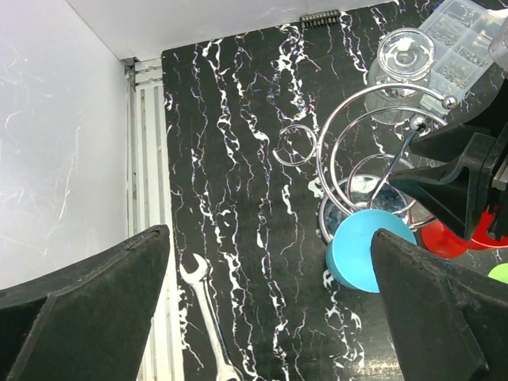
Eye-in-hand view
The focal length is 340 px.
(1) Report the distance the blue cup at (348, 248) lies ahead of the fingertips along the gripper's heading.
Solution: ~81 millimetres
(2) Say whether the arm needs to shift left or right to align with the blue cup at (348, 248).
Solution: right
